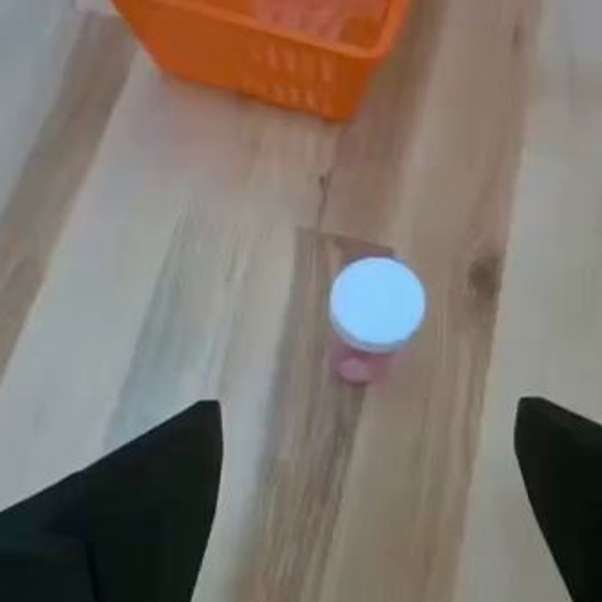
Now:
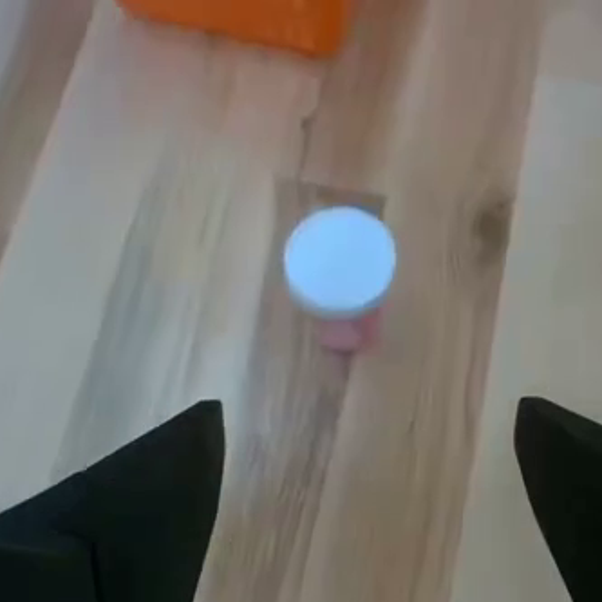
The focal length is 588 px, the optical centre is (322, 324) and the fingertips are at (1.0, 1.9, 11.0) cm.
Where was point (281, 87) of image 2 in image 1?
[301, 147]
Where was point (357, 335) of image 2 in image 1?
[370, 369]
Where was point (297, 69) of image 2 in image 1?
[316, 132]
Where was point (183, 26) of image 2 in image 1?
[216, 87]
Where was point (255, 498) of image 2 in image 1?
[277, 515]
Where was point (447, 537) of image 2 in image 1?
[451, 548]
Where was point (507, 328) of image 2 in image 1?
[499, 366]
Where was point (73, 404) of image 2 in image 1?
[106, 424]
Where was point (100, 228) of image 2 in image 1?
[134, 265]
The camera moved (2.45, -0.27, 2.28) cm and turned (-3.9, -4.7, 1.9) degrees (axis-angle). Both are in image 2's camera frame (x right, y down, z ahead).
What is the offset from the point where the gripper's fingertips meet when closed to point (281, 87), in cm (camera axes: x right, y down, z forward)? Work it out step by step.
Same point in image 1: (301, 147)
Lens distortion: small
With the camera's turn undone = (301, 147) rotated by (3.9, 4.7, -1.9) degrees = (343, 102)
Parallax in x = 343 - 281 = 62 px
Pixels from centre = 343 - 322 = 21 px
Depth = (focal length · move right - pixels from centre · move ahead) / parallax = (588 · 2.45 - 21 · 2.28) / 62 = (1440.6 - 47.88) / 62 = 1392.72 / 62 = 22.5 cm
Right of the camera = (x - centre x) · depth / focal length = (281 - 322) · 22.5 / 588 = -1.6 cm
Down from the camera = (y - centre y) · depth / focal length = (87 - 324) · 22.5 / 588 = -9.1 cm
From the fingertips = (right, down, depth) - fingertips = (-1.6, -9.1, 22.5) - (1.0, 1.9, 11.0) = (-2.6, -11.0, 11.5) cm
Is that point where the fingertips would close? no
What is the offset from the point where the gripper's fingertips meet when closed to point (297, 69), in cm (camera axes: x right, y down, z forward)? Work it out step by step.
Same point in image 1: (316, 132)
Lens distortion: small
With the camera's turn undone = (316, 132) rotated by (3.9, 4.7, -1.9) degrees = (358, 86)
Parallax in x = 358 - 297 = 61 px
Pixels from centre = 358 - 322 = 36 px
Depth = (focal length · move right - pixels from centre · move ahead) / parallax = (588 · 2.45 - 36 · 2.28) / 61 = (1440.6 - 82.08) / 61 = 1358.52 / 61 = 22.3 cm
Right of the camera = (x - centre x) · depth / focal length = (297 - 322) · 22.3 / 588 = -0.9 cm
Down from the camera = (y - centre y) · depth / focal length = (69 - 324) · 22.3 / 588 = -9.7 cm
From the fingertips = (right, down, depth) - fingertips = (-0.9, -9.7, 22.3) - (1.0, 1.9, 11.0) = (-1.9, -11.6, 11.3) cm
Is that point where the fingertips would close? no
